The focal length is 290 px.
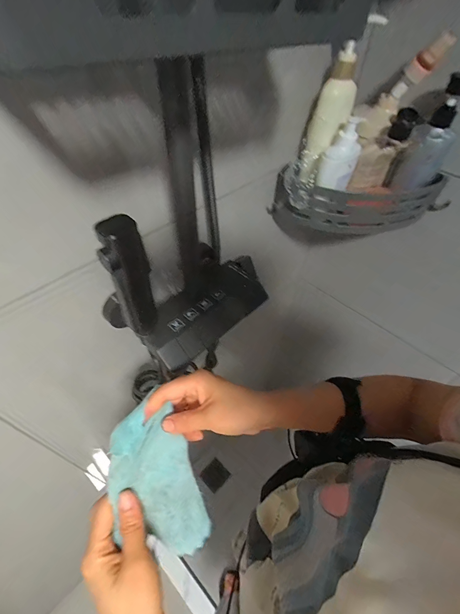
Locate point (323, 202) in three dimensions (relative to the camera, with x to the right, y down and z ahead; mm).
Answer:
(161, -181, 510)

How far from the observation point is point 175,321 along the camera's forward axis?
38.1 centimetres

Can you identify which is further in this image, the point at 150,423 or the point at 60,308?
the point at 60,308

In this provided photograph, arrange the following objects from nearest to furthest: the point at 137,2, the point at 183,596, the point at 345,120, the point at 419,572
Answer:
the point at 419,572 → the point at 137,2 → the point at 345,120 → the point at 183,596

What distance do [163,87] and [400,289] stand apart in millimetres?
698

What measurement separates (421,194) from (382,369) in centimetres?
53.3

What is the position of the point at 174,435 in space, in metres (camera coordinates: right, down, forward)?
(-0.057, 0.132, 0.302)

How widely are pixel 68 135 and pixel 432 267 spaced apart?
0.724 m

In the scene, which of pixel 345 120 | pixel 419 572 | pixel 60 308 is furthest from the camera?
pixel 345 120

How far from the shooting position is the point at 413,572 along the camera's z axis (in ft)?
0.609

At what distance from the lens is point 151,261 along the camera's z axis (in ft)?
1.164

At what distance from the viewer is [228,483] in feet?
4.143

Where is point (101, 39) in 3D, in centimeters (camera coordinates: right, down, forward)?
(-10.5, -21.9, 24.0)

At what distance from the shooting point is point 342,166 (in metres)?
0.487

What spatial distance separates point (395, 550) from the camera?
19.8cm

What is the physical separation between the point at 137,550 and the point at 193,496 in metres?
0.090

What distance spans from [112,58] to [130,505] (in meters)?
0.388

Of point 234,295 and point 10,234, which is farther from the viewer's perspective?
point 234,295

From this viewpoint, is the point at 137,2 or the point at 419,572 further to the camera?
the point at 137,2

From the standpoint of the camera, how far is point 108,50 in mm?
246

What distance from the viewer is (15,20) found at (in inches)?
8.21

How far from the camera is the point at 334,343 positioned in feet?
3.081

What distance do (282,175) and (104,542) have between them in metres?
0.532
